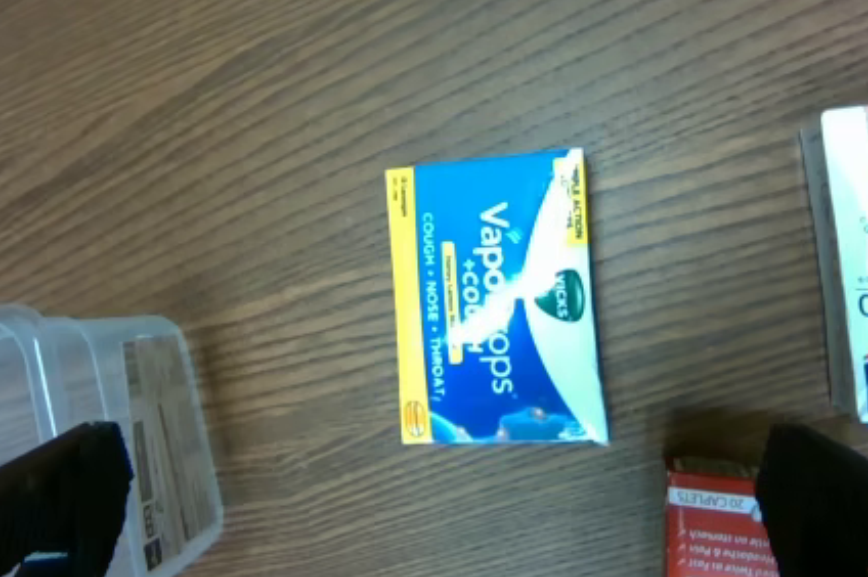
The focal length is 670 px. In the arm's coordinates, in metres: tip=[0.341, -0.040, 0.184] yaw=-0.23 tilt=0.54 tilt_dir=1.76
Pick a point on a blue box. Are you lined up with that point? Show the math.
Blue box: at (492, 303)
Going straight down, the gripper lands at: (538, 333)
Offset right in the image ≈ -0.018 m
Offset up in the image ≈ 0.011 m
Image right, in the arm's axes = (cos(yaw), sin(yaw)) = (cos(-0.23), sin(-0.23)) = (0.974, -0.228)
Image up, in the arm's axes = (-sin(yaw), cos(yaw)) = (0.228, 0.974)
Move = offset right × image right + offset up × image up = -0.018 × (0.974, -0.228) + 0.011 × (0.228, 0.974) = (-0.015, 0.015) m
New position = tip + move = (0.341, -0.040) + (-0.015, 0.015) = (0.326, -0.025) m
Distance to move = √((-0.015)² + 0.015²) = 0.021 m
Lined up (within 0.02 m)? 0.021 ≥ 0.02, so no
